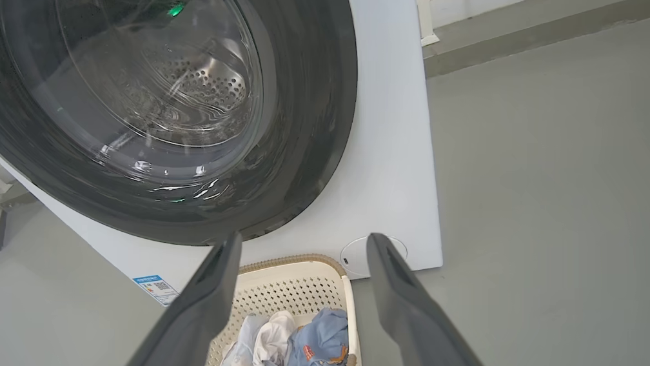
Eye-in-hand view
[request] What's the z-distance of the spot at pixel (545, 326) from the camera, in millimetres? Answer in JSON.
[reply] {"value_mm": 433}
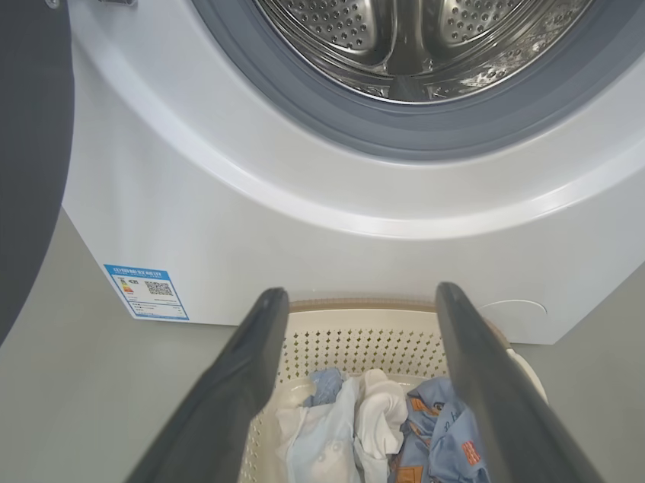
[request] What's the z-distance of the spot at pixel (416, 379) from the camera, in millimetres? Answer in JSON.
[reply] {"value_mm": 440}
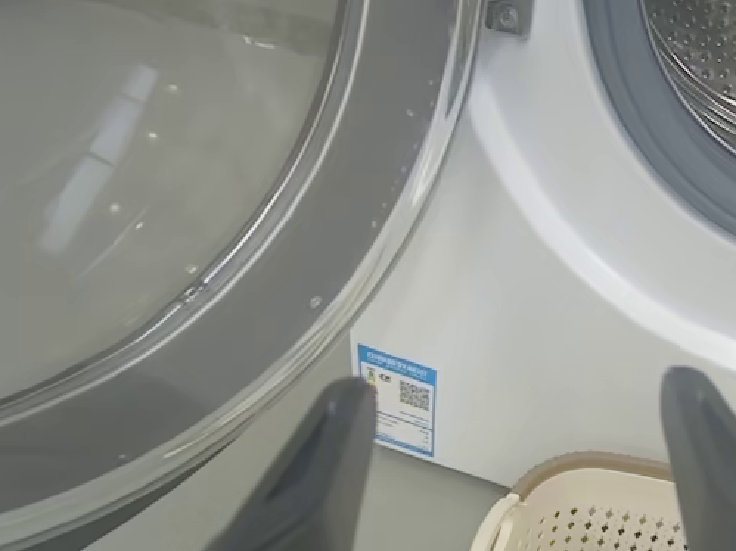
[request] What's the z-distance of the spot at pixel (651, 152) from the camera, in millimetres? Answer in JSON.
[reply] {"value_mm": 367}
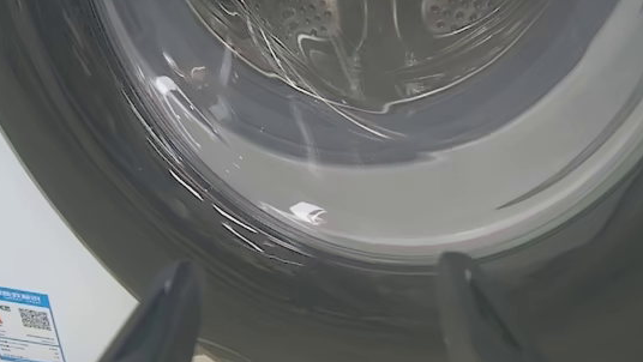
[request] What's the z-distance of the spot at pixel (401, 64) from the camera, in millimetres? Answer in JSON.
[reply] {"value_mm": 386}
